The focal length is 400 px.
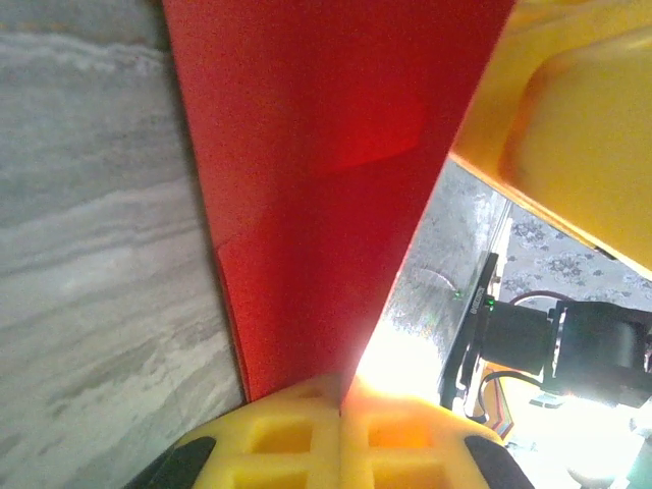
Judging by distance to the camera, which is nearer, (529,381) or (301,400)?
(301,400)

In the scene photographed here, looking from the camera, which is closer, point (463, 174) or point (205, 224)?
point (205, 224)

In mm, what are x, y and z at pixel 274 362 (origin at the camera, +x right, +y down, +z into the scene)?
(-11, 22, 77)

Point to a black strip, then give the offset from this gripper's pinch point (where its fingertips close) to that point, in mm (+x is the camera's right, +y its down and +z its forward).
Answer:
[478, 311], offset (139, 28, 287)

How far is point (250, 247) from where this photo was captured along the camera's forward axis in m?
0.065

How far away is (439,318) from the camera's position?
250 mm

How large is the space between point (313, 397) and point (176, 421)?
2.6 centimetres

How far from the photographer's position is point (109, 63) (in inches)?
1.68

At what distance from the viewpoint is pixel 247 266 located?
2.61 inches

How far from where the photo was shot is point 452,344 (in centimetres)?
33.9

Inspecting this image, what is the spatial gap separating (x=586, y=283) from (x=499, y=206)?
1.087 feet

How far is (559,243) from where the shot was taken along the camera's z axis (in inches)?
25.77

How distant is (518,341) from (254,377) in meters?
0.354

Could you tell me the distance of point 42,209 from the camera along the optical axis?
4.0cm

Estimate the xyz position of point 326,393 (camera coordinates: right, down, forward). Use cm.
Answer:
(-0.1, 2.9, 7.8)

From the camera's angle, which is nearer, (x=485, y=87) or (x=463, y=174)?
(x=485, y=87)

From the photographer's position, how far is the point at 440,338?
0.887ft
